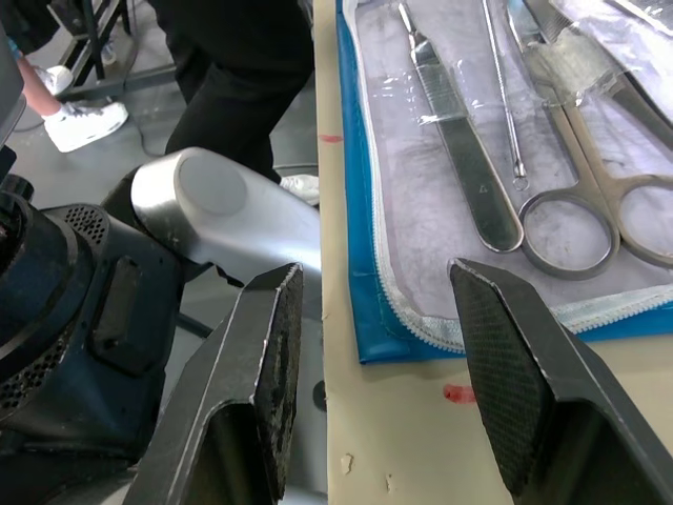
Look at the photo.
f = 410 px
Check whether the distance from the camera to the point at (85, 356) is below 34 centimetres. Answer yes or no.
Yes
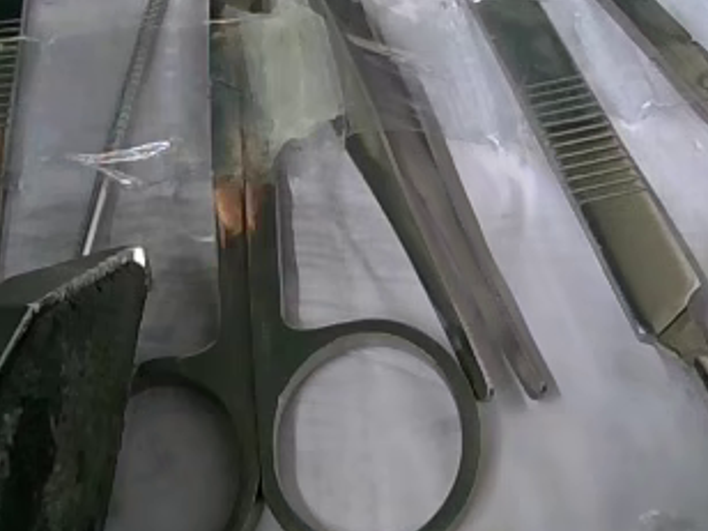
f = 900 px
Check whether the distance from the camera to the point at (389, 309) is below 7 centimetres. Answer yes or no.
No
